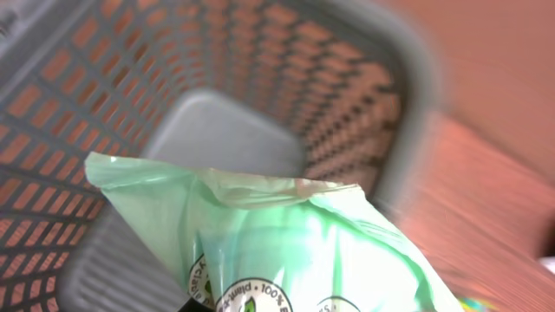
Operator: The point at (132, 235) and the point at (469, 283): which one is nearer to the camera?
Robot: point at (132, 235)
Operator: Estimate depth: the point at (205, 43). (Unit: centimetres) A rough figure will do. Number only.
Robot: 35
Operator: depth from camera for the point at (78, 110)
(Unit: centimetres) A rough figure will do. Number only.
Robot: 26
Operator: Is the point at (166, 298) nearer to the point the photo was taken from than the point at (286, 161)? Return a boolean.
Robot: True
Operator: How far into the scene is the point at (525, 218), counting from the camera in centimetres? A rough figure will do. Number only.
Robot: 51
